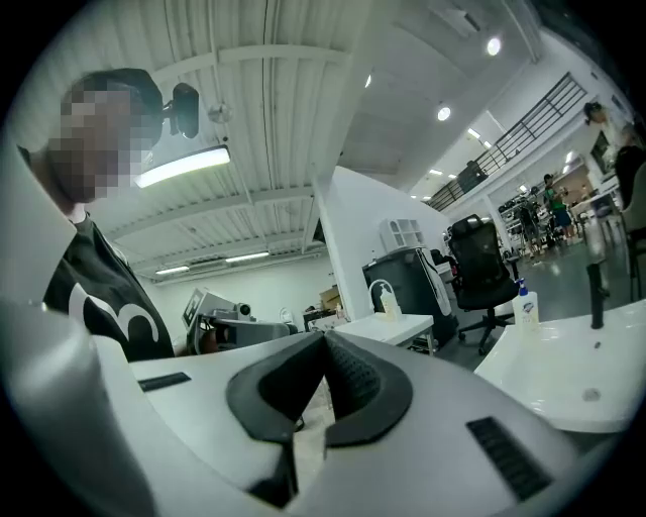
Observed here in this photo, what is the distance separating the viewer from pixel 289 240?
404.6cm

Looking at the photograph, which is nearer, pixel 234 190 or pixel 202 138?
pixel 202 138

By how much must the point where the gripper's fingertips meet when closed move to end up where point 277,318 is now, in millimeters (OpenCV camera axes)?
(-1537, 1934, 4469)

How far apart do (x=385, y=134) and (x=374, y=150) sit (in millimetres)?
746

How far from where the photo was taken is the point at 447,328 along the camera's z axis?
121.1cm

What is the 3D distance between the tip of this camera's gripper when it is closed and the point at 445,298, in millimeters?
1805

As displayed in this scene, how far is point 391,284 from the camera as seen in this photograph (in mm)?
1414

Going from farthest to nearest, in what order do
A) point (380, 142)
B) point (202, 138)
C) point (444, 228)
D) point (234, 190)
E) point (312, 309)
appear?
point (380, 142)
point (444, 228)
point (312, 309)
point (234, 190)
point (202, 138)

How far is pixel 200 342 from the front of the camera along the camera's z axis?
148 millimetres

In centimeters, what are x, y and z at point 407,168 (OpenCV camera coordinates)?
(362.2, -391.7, 566.8)

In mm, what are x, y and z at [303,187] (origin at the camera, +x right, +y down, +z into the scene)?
(-372, -1193, 2455)

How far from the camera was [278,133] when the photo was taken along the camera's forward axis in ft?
4.70

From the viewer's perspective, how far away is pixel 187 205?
190.9 centimetres

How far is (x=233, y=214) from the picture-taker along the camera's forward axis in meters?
2.62

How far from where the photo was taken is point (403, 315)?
106.1 centimetres

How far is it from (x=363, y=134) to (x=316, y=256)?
442.1 cm

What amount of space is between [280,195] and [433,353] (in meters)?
2.66

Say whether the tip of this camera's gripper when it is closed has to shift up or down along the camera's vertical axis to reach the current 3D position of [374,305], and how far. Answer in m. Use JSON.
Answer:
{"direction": "down", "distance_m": 0.514}

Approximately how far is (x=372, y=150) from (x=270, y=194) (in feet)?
14.90

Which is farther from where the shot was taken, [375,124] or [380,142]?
[380,142]

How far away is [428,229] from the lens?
134.12 inches

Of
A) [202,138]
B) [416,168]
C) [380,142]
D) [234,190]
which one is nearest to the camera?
[202,138]

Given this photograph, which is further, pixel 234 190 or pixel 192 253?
pixel 192 253

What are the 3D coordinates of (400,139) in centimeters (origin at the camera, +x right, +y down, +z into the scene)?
(268.0, -418.1, 430.7)

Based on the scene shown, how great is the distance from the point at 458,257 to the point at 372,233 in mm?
1744

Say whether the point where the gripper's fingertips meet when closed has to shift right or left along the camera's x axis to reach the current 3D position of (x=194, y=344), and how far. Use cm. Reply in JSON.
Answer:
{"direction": "left", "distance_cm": 15.2}

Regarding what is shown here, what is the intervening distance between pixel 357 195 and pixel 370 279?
214.9 cm
